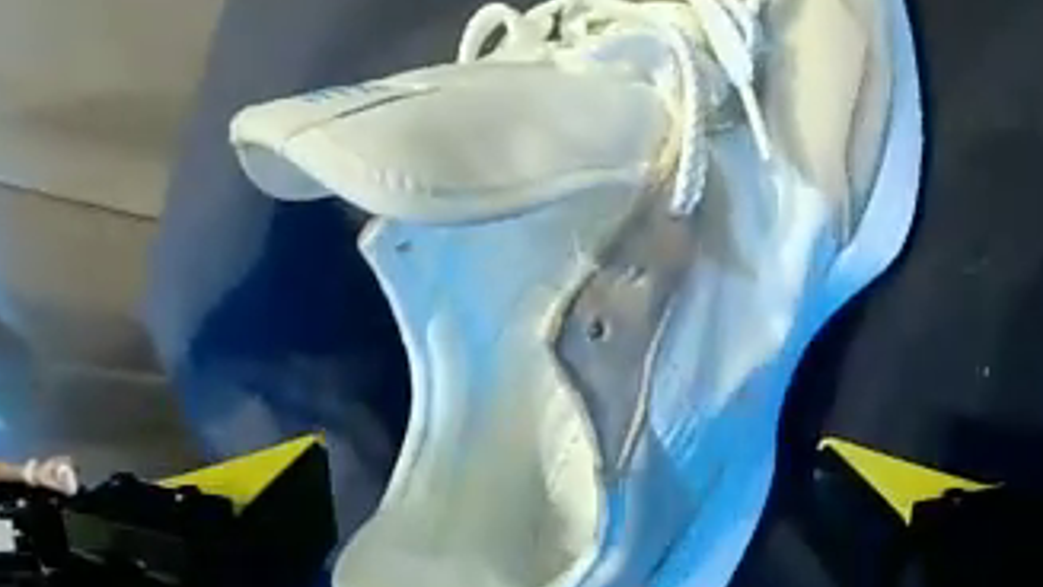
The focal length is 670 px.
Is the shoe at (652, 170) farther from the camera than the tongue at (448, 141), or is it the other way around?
Comparing the tongue at (448, 141) and the shoe at (652, 170), the more distant object is the shoe.
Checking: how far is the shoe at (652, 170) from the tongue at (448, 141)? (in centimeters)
As the crow flies, the shoe at (652, 170) to the tongue at (448, 141) is 4.7 centimeters.
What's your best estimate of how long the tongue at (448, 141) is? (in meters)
The estimated length of the tongue at (448, 141) is 0.092 meters.
